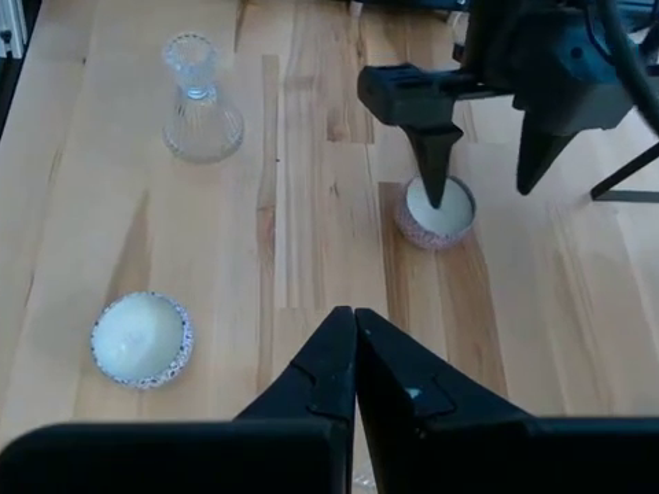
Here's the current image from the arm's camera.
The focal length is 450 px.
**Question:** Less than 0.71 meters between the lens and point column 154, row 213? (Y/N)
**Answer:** Y

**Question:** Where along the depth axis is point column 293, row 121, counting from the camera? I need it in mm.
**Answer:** 402

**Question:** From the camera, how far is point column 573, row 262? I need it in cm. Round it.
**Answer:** 39

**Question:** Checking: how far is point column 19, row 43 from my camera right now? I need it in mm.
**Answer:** 386

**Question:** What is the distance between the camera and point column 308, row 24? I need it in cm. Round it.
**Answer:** 45

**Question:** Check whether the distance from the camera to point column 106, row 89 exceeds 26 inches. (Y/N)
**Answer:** N

